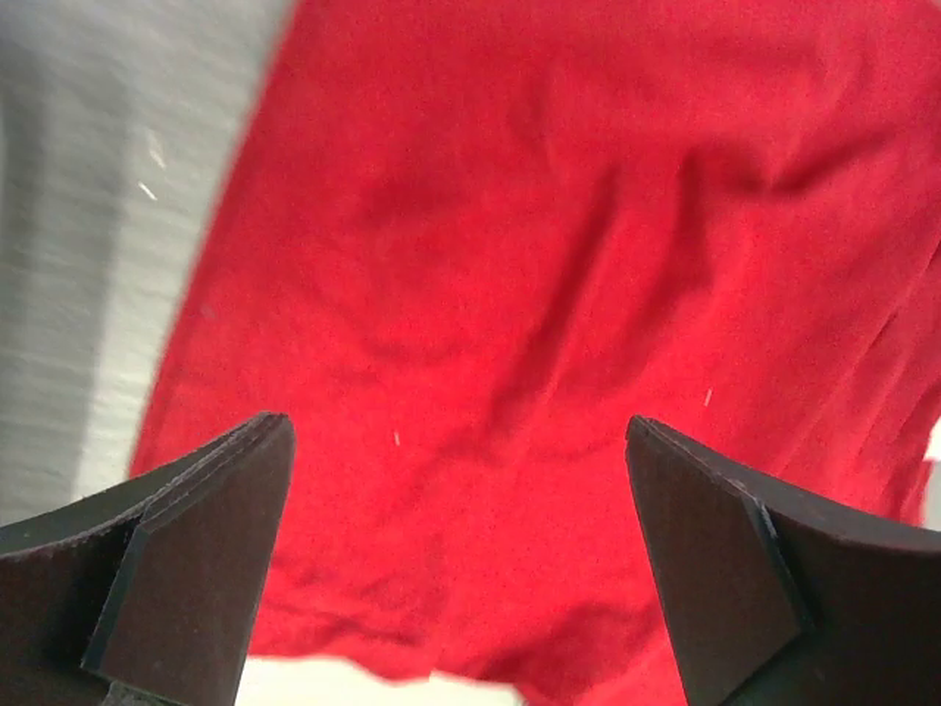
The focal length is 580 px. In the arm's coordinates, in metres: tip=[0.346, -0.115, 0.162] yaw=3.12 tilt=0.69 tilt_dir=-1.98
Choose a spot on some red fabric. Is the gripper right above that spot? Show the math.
Red fabric: at (515, 227)
Where the gripper would land: (374, 324)
Error right in the image ≈ 0.071 m
Error up in the image ≈ 0.046 m
Image right, in the arm's axes = (cos(yaw), sin(yaw)) = (cos(3.12), sin(3.12)) = (-1.000, 0.022)
Image up, in the arm's axes = (-sin(yaw), cos(yaw)) = (-0.022, -1.000)
Move = error right * image right + error up * image up = 0.071 * (-1.000, 0.022) + 0.046 * (-0.022, -1.000) = (-0.072, -0.044) m
Goal = tip + move = (0.346, -0.115) + (-0.072, -0.044) = (0.274, -0.159) m
Length of the move = sqrt((-0.072)^2 + (-0.044)^2) = 0.084 m
Lined up (within 0.02 m)? 0.084 >= 0.02, so no
